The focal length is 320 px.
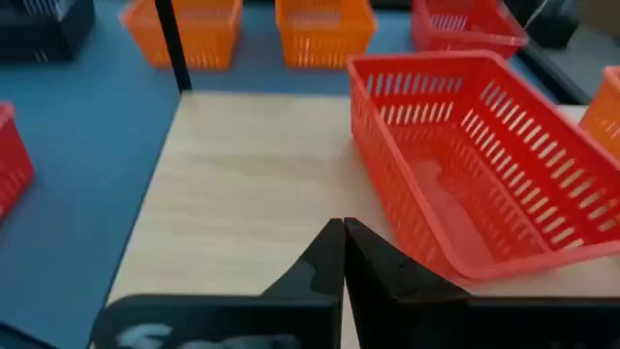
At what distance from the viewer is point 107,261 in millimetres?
206

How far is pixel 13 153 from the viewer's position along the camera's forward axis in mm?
220

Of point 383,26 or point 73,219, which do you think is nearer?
point 73,219

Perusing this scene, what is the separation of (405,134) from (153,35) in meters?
0.271

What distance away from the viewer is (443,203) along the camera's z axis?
21.8 centimetres

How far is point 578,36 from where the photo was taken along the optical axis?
270.7 centimetres

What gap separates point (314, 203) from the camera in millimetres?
198

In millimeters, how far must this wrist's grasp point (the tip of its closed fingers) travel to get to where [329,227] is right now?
15

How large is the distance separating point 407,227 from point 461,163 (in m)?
0.116

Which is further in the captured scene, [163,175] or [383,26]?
[383,26]

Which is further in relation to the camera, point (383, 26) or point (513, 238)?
point (383, 26)

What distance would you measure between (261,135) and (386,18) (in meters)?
0.377

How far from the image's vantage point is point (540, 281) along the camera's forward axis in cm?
17.3

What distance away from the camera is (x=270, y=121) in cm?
24.5

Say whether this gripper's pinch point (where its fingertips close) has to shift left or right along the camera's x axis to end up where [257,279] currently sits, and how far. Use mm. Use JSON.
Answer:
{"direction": "left", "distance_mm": 39}

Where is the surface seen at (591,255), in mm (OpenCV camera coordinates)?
(124, 35, 137)

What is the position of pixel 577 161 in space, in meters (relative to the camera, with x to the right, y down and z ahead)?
(0.161, -0.009, 0.187)

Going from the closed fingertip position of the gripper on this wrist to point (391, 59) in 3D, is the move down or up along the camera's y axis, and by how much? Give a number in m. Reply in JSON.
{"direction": "up", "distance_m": 0.102}

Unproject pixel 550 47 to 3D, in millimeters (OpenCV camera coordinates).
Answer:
(1864, -1008, 2413)

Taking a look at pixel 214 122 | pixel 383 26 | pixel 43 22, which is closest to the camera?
pixel 214 122

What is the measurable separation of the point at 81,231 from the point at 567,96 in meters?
0.503

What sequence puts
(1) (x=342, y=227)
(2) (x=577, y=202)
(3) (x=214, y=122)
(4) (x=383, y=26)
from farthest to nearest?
(4) (x=383, y=26)
(3) (x=214, y=122)
(2) (x=577, y=202)
(1) (x=342, y=227)

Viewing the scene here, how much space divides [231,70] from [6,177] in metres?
0.228

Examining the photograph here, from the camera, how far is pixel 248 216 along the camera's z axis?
0.612 ft

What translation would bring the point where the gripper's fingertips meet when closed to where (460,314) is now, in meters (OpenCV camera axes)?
(0.007, -0.002, -0.073)

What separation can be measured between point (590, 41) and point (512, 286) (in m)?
3.594

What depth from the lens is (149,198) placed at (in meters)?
0.188
